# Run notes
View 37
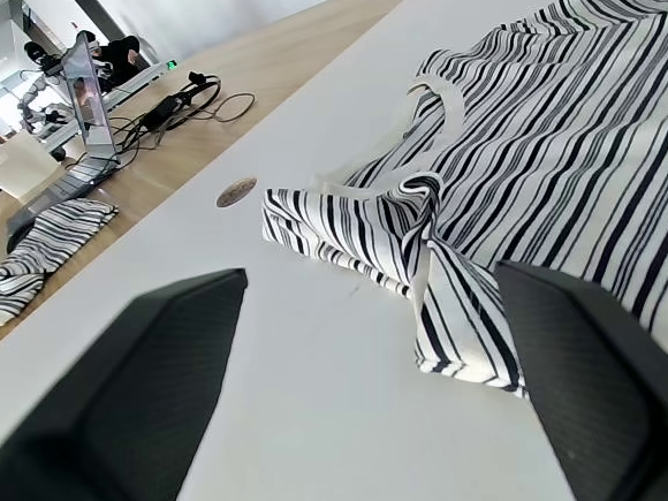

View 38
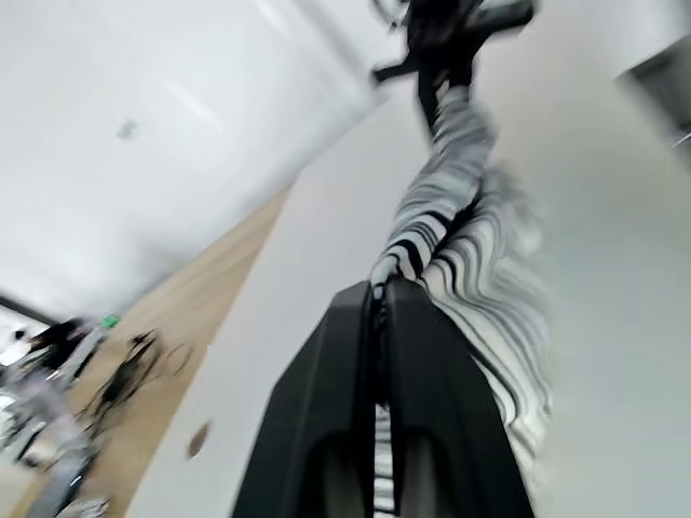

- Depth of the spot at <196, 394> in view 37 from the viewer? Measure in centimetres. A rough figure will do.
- Roughly 7 centimeters.
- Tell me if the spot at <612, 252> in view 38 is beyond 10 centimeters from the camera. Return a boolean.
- True
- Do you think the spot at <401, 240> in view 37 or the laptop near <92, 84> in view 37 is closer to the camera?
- The spot at <401, 240> in view 37.
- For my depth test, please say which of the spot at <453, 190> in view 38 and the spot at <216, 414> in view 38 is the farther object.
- The spot at <216, 414> in view 38.
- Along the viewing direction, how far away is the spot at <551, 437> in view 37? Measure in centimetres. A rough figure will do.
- Roughly 7 centimeters.
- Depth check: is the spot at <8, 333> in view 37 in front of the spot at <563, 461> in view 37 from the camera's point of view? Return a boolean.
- False
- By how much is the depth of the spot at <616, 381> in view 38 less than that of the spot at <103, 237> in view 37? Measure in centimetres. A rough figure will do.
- 33 centimeters.
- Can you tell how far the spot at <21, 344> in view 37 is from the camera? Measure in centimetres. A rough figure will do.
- Roughly 37 centimeters.
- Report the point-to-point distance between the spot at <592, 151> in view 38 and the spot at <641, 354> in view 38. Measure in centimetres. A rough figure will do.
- Roughly 19 centimeters.
